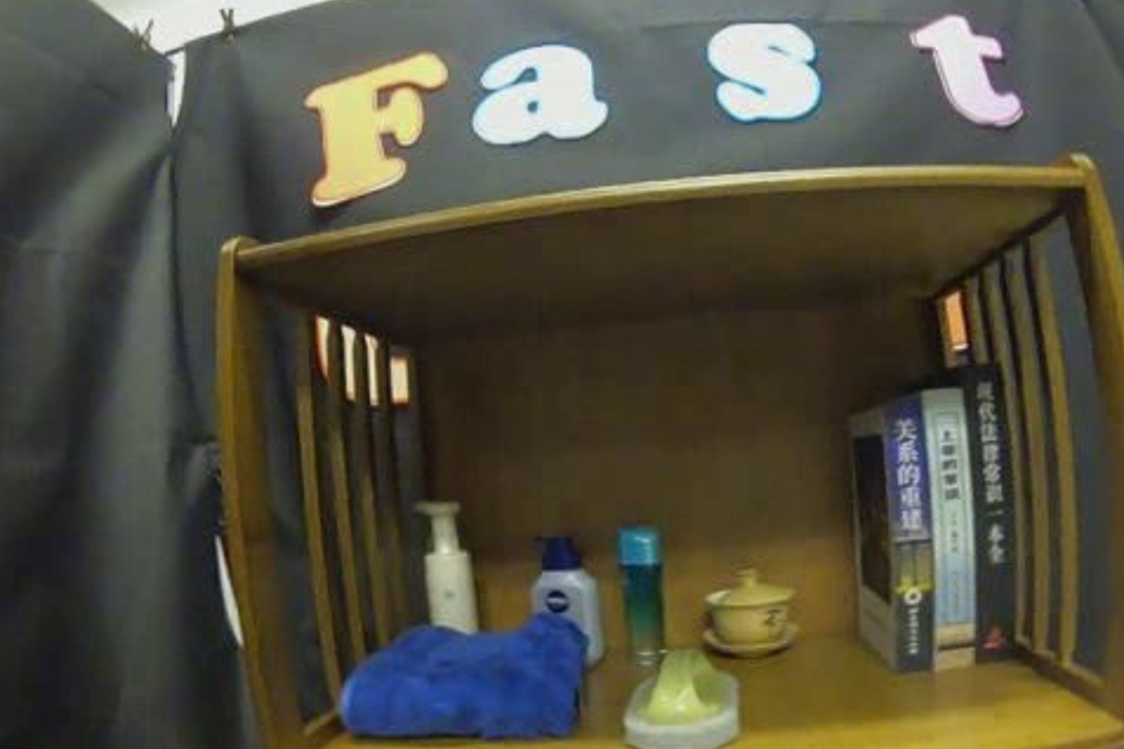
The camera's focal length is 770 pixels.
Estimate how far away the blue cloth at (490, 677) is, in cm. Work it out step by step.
Physical size ≈ 17.4 cm
Edge pixels: (352, 677), (583, 677)
Apparent size = 583 - 352 = 231 px
Depth = focal length × physical size / apparent size = 770 × 17.4 / 231 = 58.0 cm
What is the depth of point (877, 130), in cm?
130.6
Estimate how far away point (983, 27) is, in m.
1.295
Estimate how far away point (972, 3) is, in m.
1.303
